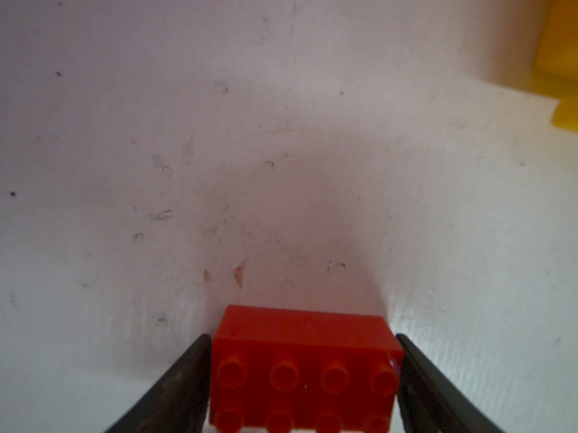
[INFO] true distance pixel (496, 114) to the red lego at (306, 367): 10.6cm
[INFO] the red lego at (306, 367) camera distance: 8.1cm
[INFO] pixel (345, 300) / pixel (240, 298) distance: 4.2cm
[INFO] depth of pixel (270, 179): 8.9cm
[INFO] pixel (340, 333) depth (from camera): 8.7cm
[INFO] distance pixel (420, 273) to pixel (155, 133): 11.0cm
